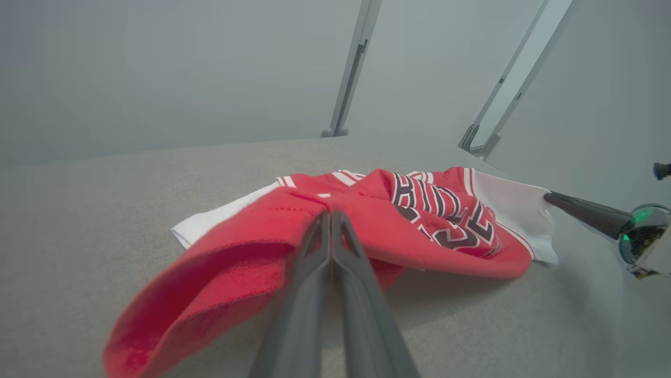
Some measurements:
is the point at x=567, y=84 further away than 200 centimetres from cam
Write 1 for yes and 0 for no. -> 0
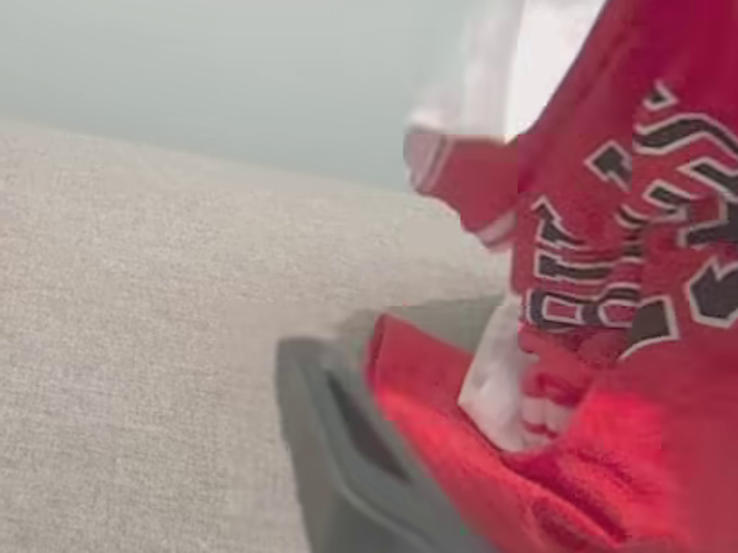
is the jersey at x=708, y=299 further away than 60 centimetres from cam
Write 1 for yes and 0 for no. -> 0
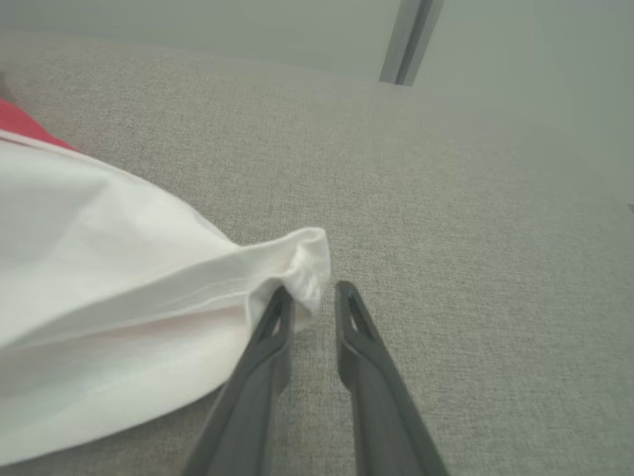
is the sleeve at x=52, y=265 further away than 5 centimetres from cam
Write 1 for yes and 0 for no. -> 1
